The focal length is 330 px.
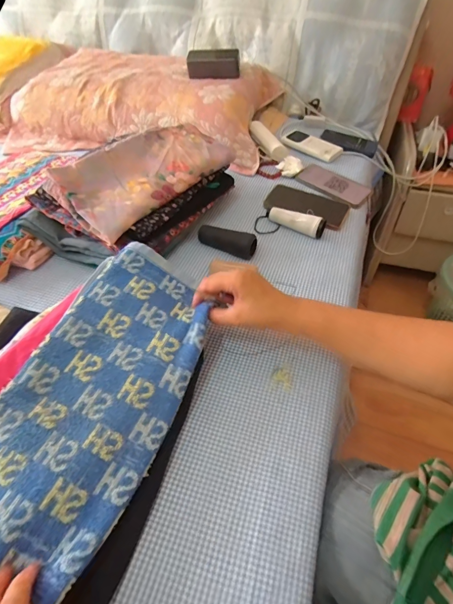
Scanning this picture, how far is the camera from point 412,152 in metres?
0.96

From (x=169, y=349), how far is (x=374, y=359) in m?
0.24

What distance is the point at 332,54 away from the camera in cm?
85.8

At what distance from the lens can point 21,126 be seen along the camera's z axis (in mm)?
867

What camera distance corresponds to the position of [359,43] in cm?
83.2

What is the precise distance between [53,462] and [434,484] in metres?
0.39

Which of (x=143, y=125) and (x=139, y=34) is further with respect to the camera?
(x=139, y=34)

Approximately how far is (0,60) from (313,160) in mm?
900

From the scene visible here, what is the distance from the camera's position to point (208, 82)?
790mm

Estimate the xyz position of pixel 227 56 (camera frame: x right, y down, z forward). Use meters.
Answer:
(0.004, -0.604, 0.783)

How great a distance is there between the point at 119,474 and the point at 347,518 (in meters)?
0.23

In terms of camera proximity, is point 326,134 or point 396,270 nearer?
point 326,134

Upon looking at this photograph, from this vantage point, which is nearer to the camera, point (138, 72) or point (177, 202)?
point (177, 202)

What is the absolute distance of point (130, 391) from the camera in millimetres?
358

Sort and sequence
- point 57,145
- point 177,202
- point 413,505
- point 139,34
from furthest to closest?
point 139,34 → point 57,145 → point 177,202 → point 413,505

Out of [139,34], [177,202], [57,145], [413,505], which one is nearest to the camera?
[413,505]

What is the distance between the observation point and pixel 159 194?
1.725ft

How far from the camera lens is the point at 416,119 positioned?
1.07 metres

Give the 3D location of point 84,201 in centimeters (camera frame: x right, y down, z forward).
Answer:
(-21.8, -15.5, 50.5)

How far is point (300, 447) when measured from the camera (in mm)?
390

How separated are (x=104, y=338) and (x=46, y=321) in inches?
3.14

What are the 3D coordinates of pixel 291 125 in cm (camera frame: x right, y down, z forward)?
(18.1, -48.6, 88.0)

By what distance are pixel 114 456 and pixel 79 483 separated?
3.5 centimetres
